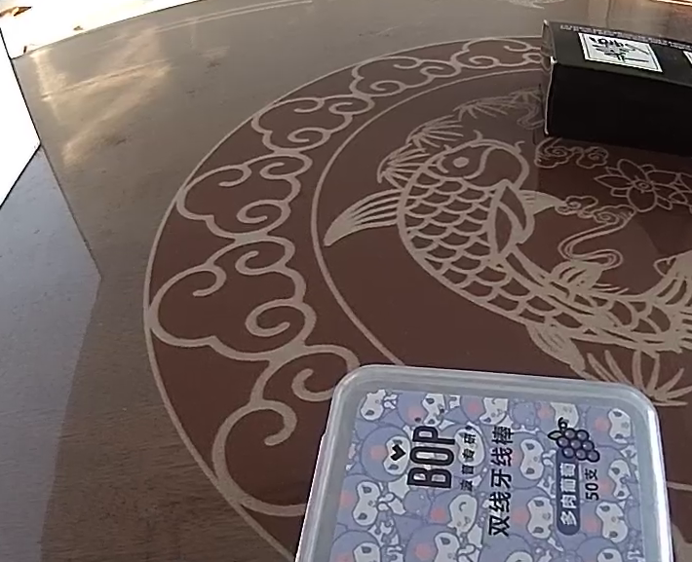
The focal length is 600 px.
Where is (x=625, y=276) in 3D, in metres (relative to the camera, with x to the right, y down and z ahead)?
(0.079, -0.004, 0.160)

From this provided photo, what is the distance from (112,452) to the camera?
0.136 metres

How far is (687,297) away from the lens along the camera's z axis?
15.2 cm

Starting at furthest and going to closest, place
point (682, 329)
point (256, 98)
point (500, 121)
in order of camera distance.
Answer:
point (256, 98) > point (500, 121) > point (682, 329)

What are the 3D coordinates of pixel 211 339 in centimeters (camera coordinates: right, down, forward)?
(-3.6, 1.5, 15.9)

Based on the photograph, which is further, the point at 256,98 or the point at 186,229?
the point at 256,98

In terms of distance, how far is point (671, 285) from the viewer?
15.6 cm

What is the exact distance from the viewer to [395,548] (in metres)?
0.082

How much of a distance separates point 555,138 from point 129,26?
355mm

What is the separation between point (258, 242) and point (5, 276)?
0.100 m

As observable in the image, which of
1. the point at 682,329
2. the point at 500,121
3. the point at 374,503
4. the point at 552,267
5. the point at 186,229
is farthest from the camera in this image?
the point at 500,121

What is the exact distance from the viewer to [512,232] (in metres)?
0.178

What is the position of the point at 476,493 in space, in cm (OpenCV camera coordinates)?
(2.0, 3.2, 8.6)

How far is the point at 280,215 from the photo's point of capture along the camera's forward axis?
0.196 m

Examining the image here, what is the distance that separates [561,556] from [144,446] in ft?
0.329

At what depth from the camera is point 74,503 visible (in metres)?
0.127

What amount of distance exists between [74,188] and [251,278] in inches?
4.49

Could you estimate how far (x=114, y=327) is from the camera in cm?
16.9

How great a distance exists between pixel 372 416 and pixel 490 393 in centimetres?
2.0

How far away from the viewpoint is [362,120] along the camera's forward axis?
24.1 cm

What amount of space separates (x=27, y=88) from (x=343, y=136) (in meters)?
0.273

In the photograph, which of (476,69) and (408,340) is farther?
(476,69)

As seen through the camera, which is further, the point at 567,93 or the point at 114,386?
the point at 567,93
